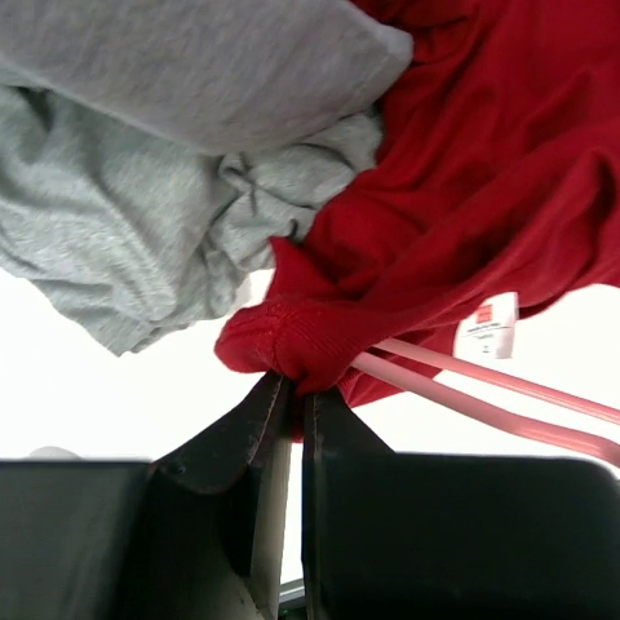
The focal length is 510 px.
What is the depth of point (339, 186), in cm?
28.4
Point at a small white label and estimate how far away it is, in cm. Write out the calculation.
Location: (488, 324)
Edges: (482, 360), (490, 299)
Apparent size = √((490 − 482)² + (360 − 299)²) = 62 px
True size ≈ 2.3 cm
Distance = focal length × true size ÷ apparent size = 510 × 2.3 ÷ 62 = 18.9 cm
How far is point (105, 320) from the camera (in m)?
0.326
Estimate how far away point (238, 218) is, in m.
0.292
